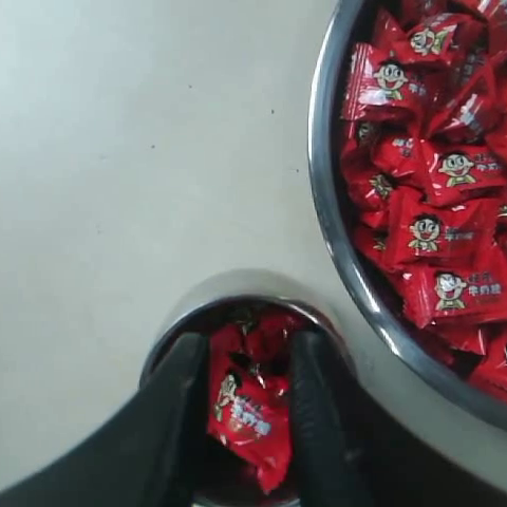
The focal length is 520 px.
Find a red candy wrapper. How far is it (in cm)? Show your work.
Position in the image: (440, 237)
Edge pixels: (388, 226), (491, 236)
Size in pixels = sqrt((491 - 388)**2 + (236 - 226)**2) = 103 px
Actual size ~ 4.2 cm
Depth = focal length * actual size / size in pixels = 520 * 4.2 / 103 = 21.2 cm
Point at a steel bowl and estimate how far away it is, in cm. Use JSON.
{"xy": [354, 16], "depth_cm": 19.9}
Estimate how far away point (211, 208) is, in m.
0.237
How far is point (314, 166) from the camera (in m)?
0.197
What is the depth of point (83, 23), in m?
0.239
